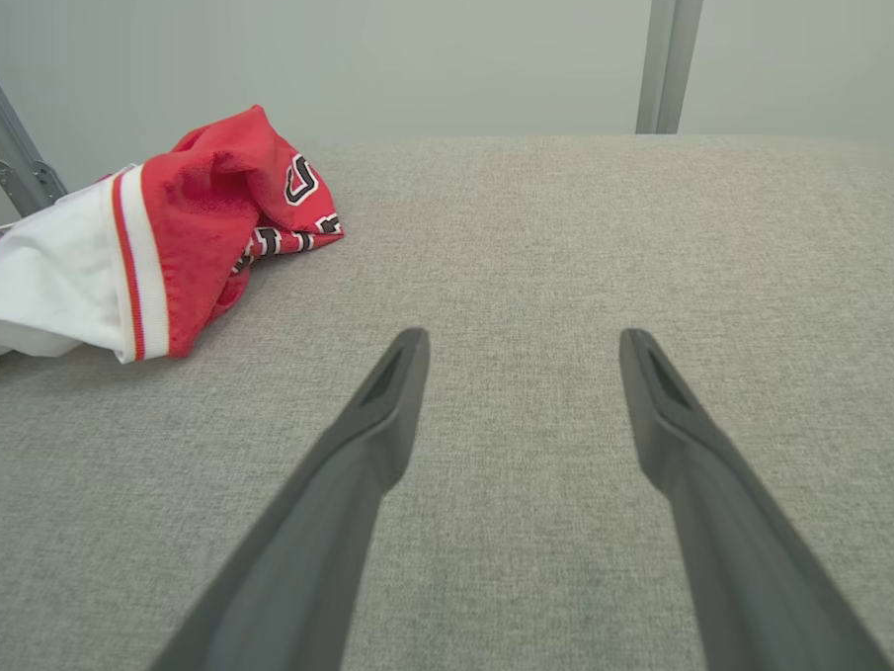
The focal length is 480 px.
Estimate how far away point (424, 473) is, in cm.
17.7
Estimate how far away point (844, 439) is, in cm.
18.0
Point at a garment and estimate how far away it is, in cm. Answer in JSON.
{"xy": [112, 275], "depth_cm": 19.6}
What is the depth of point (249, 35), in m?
0.655
